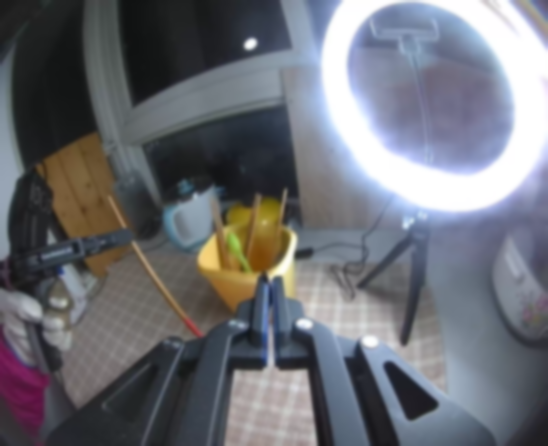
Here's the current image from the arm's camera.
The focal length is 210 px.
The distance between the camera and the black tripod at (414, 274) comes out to 23.1 cm.
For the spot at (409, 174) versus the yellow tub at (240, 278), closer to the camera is the spot at (409, 174).
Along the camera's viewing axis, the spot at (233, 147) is 60.7 cm out.
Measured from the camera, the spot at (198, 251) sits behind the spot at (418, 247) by 33.5 cm.
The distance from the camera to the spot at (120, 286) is 48.2 cm.
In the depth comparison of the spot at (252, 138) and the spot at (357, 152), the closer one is the spot at (357, 152).
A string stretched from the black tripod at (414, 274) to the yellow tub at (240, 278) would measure 23.6 cm.
